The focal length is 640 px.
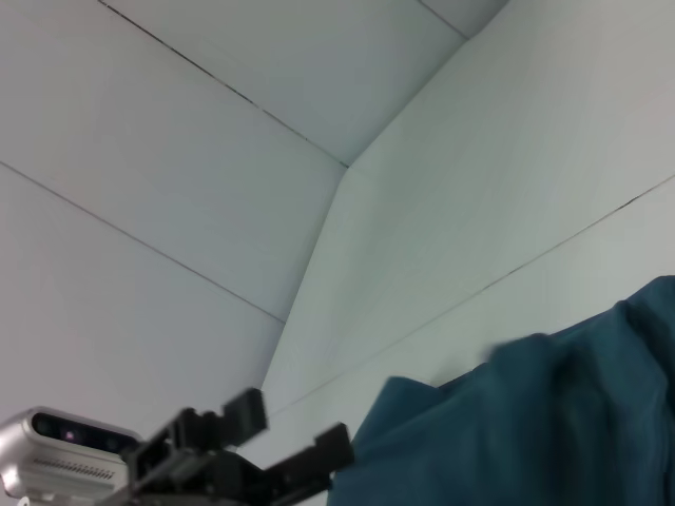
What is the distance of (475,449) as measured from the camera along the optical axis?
43.6 cm

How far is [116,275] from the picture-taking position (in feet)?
3.436

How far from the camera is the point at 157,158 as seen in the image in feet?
3.810

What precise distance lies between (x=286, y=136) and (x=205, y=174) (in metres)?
0.214

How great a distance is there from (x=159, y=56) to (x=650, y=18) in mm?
934

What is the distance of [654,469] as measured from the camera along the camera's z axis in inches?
12.43

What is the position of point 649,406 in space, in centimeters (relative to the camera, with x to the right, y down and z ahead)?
(16.0, 7.9, 33.9)

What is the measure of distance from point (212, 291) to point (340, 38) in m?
0.506

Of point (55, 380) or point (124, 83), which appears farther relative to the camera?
point (124, 83)

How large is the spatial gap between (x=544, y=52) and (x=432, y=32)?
0.381m

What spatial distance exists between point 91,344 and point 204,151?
0.424m

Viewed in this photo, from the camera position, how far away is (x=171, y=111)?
3.977ft

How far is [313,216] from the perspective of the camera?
1299 mm

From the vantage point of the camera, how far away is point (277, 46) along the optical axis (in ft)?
3.926

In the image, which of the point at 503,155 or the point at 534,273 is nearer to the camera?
the point at 534,273

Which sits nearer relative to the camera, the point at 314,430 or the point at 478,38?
the point at 314,430

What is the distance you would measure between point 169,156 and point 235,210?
0.153 m

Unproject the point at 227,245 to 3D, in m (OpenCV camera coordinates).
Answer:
(-0.214, -0.021, 1.173)

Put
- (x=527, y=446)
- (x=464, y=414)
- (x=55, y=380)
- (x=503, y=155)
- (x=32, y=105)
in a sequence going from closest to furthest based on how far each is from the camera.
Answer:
(x=527, y=446) < (x=464, y=414) < (x=503, y=155) < (x=55, y=380) < (x=32, y=105)

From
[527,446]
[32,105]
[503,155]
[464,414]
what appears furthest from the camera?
[32,105]

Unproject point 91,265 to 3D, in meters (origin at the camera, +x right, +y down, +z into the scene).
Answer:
(-0.405, 0.014, 1.033)

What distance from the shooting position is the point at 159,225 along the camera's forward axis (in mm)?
1118

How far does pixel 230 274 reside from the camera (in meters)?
1.153
